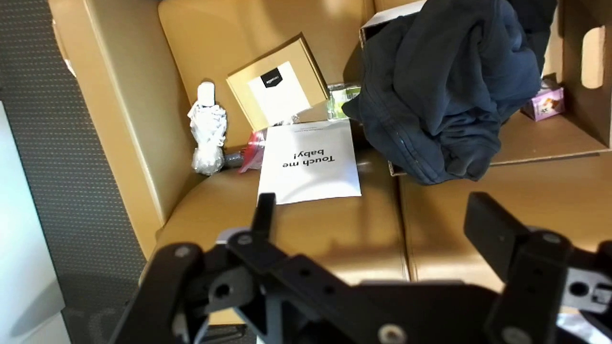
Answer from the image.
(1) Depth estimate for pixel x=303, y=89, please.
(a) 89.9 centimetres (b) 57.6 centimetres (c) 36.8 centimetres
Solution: a
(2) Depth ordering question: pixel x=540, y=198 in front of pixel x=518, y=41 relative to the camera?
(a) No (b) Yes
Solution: a
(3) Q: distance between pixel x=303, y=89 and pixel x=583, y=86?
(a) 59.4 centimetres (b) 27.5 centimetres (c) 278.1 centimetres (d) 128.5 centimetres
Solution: a
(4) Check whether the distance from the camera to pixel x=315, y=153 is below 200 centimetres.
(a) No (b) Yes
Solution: b
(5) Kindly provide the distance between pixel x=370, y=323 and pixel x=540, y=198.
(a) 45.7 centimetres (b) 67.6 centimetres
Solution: b
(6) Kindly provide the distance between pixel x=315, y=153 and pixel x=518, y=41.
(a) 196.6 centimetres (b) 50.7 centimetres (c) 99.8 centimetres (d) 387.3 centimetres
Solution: b
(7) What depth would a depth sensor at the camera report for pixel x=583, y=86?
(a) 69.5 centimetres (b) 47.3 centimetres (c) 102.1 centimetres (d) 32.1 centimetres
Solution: a
